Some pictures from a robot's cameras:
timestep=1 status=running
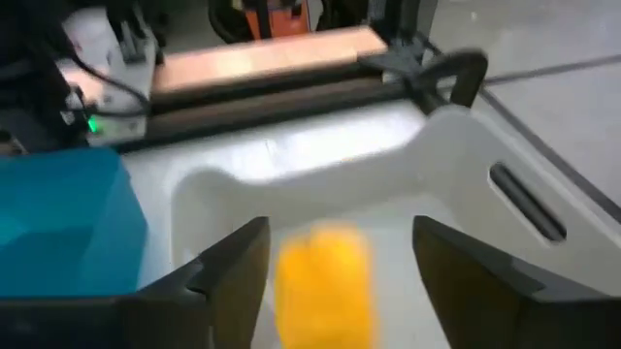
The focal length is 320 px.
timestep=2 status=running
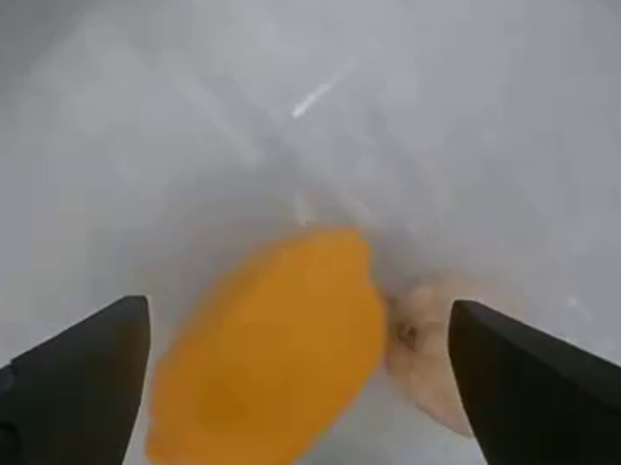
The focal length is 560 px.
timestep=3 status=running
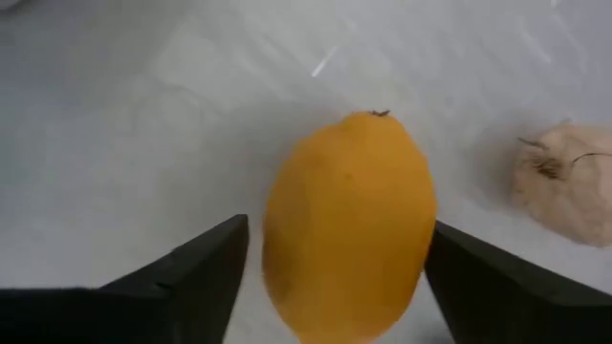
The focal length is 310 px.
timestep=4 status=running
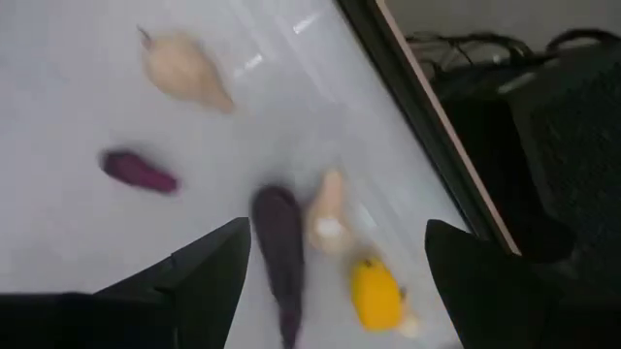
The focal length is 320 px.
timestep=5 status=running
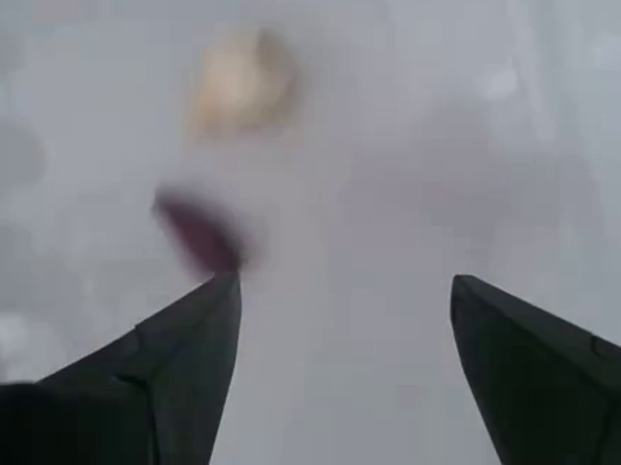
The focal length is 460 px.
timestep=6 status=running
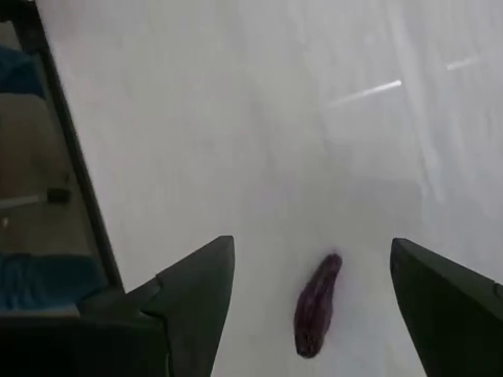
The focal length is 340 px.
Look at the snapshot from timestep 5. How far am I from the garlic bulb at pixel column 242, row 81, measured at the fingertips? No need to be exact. 153 millimetres
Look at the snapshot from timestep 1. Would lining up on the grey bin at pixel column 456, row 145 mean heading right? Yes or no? yes
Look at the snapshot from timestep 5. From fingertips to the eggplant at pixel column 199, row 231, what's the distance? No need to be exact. 138 millimetres
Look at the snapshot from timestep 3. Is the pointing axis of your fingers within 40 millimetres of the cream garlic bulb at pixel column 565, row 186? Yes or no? no
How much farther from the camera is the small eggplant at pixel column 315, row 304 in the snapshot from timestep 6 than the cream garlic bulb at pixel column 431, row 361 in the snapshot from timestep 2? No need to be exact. 41 millimetres
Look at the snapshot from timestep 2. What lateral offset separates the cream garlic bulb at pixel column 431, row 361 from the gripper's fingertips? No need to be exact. right by 38 millimetres
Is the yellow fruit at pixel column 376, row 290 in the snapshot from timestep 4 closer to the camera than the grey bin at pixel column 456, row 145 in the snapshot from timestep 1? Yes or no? no
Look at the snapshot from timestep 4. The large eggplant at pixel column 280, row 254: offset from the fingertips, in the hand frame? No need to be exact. left by 37 millimetres, down by 97 millimetres, forward by 126 millimetres
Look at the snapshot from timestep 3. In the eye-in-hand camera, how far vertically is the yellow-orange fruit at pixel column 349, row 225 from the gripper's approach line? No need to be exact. up by 13 millimetres
